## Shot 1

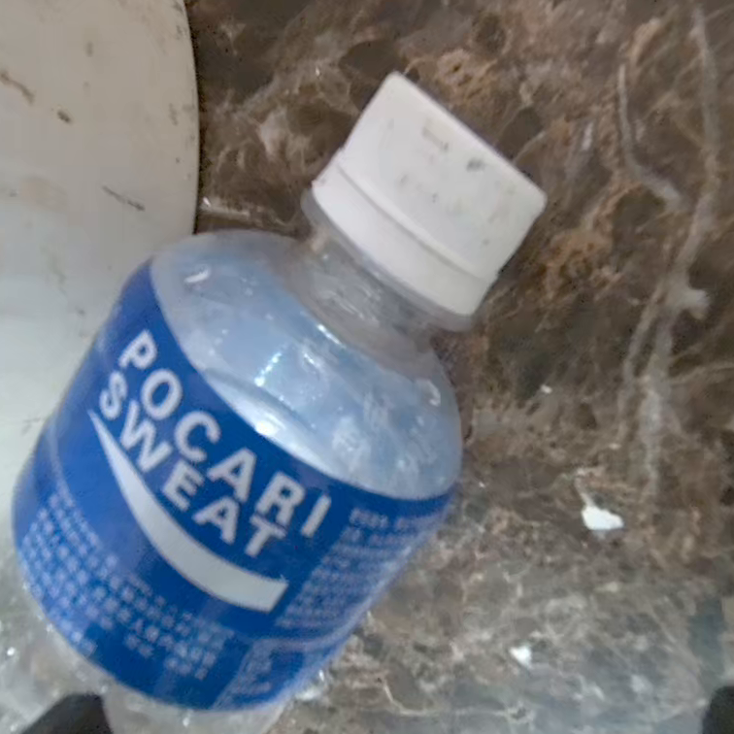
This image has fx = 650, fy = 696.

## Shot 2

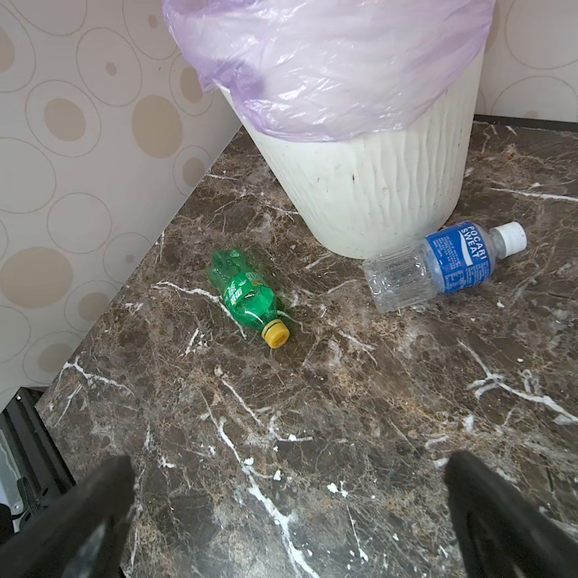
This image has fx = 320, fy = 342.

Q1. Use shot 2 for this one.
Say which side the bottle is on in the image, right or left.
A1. right

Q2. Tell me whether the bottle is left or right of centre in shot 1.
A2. left

